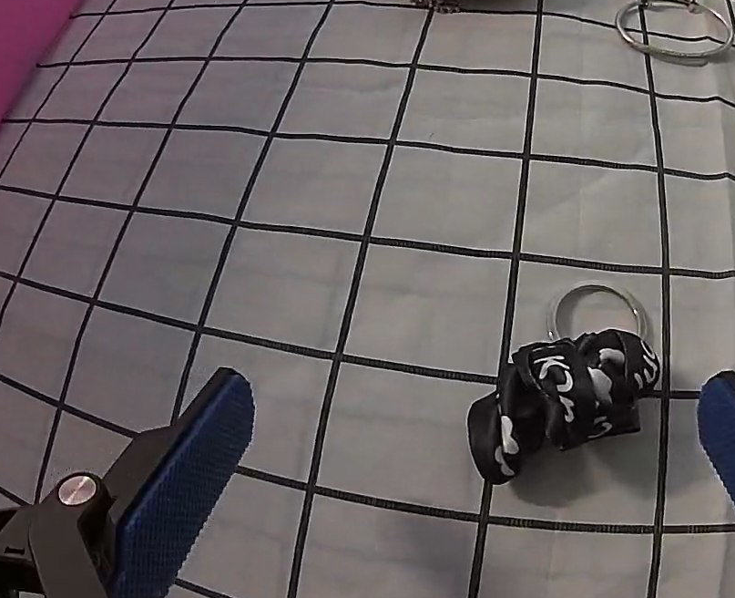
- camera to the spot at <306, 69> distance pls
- I'd say 213 mm.
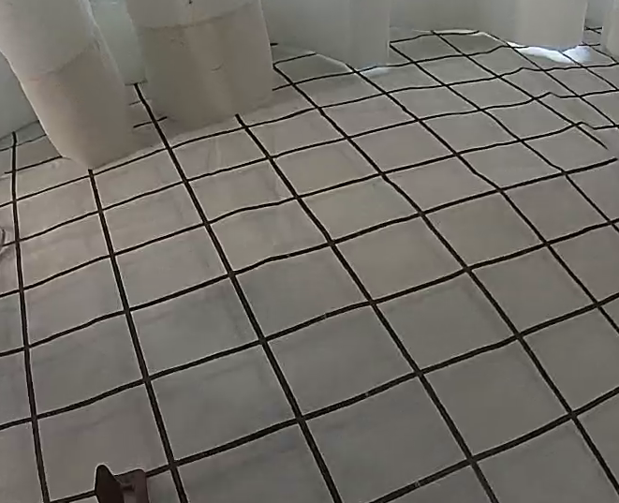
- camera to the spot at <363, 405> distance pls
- I'd say 198 mm.
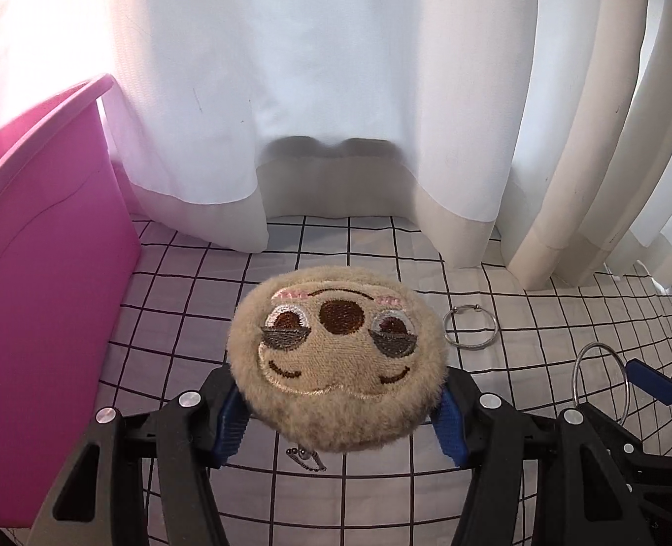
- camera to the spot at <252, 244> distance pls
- I'd say 271 mm.
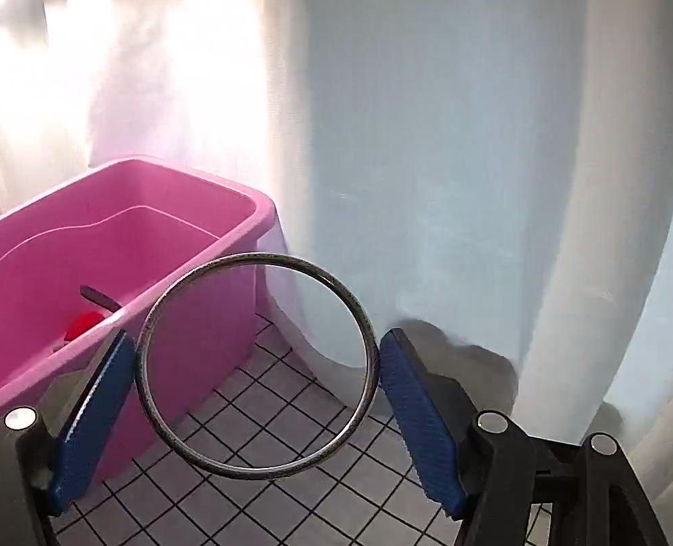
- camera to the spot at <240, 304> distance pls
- I'd say 394 mm.
